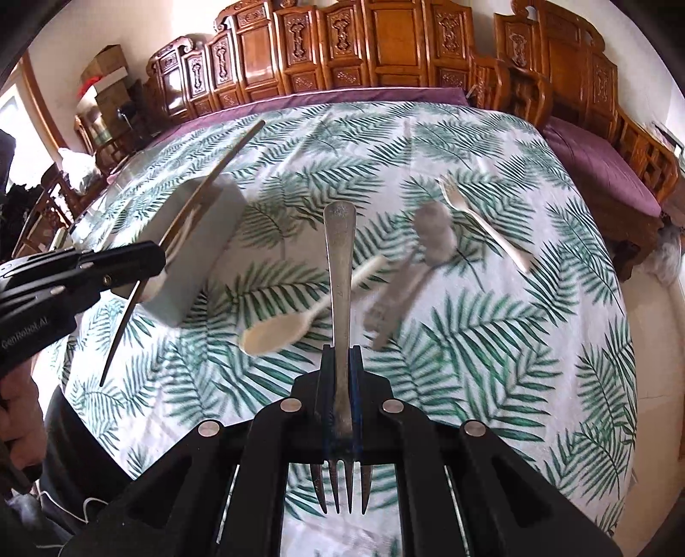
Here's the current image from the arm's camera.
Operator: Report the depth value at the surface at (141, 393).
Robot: 8 in.
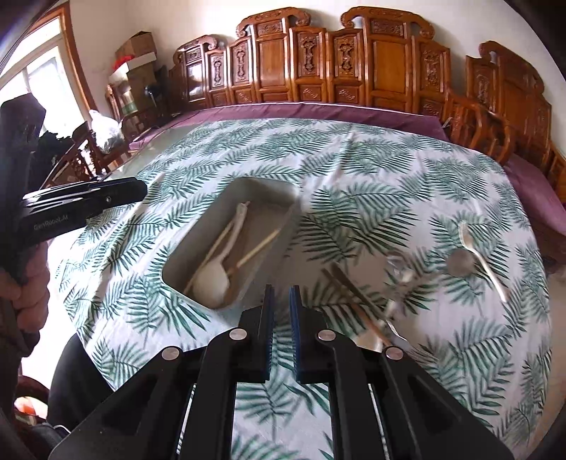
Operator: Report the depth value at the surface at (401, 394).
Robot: 2 in.
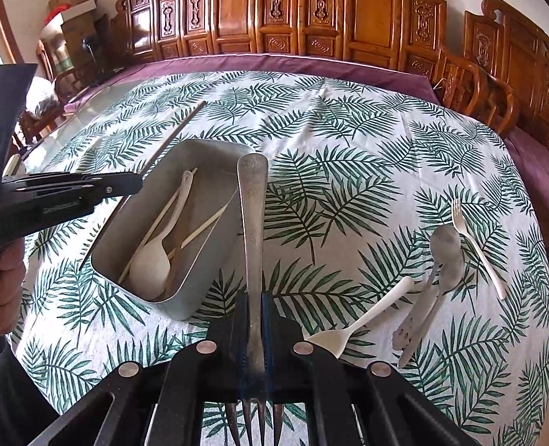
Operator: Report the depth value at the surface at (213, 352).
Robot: 3 in.
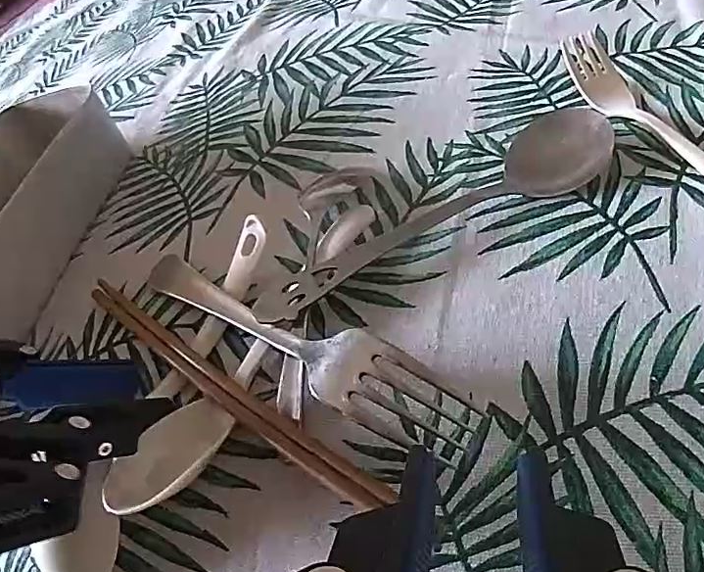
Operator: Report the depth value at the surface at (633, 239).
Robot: 8 in.
